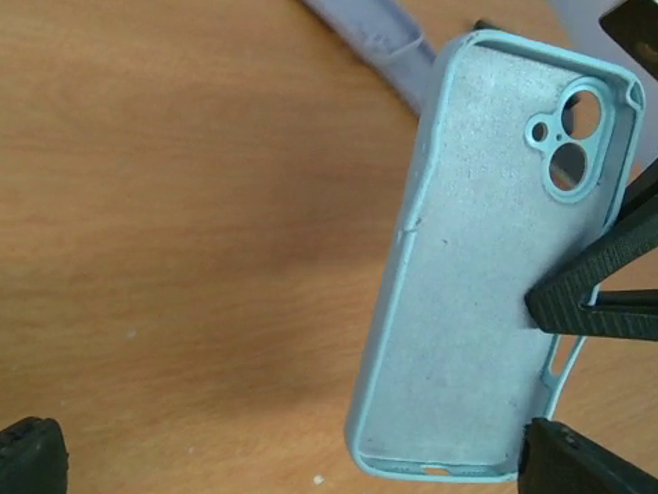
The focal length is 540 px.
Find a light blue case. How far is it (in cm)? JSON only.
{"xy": [456, 374], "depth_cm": 19.2}
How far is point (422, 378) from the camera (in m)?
0.189
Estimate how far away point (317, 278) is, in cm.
32.8
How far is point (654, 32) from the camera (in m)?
0.182
